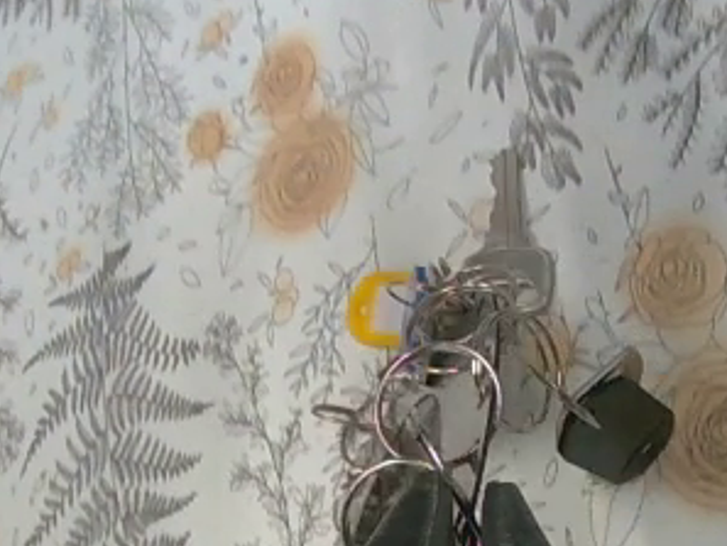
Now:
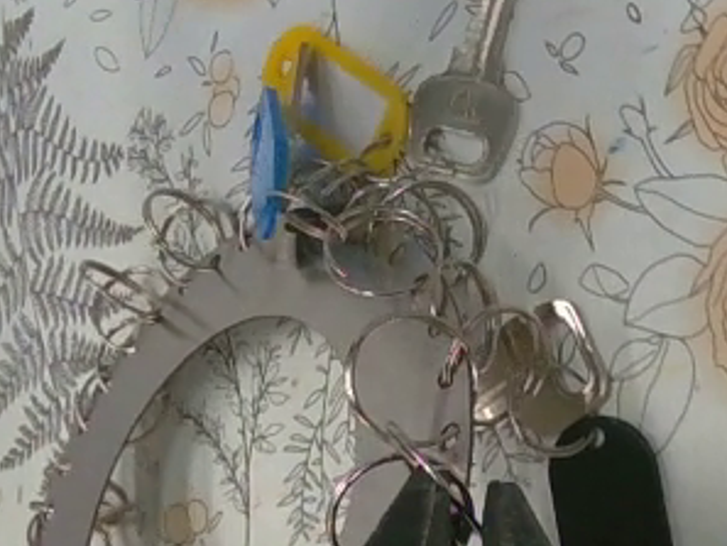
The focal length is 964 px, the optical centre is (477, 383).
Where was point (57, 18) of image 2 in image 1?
[150, 248]
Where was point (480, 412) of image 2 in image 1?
hidden
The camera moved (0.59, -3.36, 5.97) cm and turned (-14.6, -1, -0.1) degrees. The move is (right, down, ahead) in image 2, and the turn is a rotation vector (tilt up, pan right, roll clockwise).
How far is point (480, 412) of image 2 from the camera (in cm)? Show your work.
Same point in image 1: hidden, so can't triangulate
Depth: about 19.0 cm
